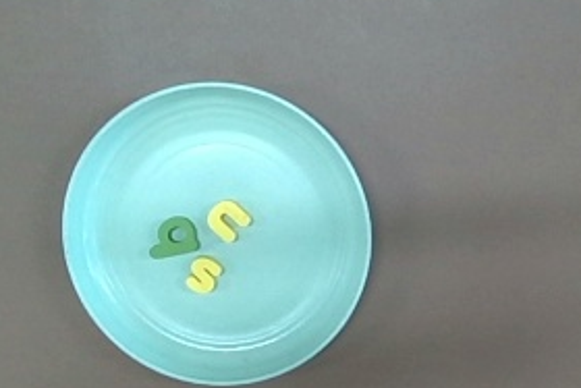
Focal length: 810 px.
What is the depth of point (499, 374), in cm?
56.3
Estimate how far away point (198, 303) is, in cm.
54.1
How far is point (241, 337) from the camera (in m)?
0.55
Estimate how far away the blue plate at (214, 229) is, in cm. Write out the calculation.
Physical span ≈ 19.7 cm
Opposite edges: (63, 234), (370, 234)
Apparent span = 370 - 63 = 307 px
Depth = focal length × physical span / apparent span = 810 × 19.7 / 307 = 52.0 cm
